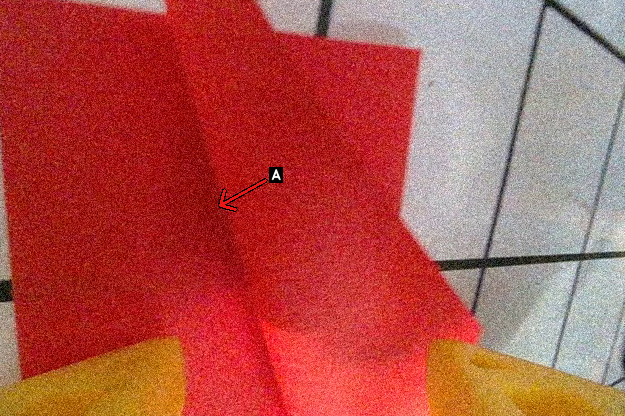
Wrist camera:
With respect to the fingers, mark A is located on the left.
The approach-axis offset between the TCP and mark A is 0.7 in.
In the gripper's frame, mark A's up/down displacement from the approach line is 1.0 in up.
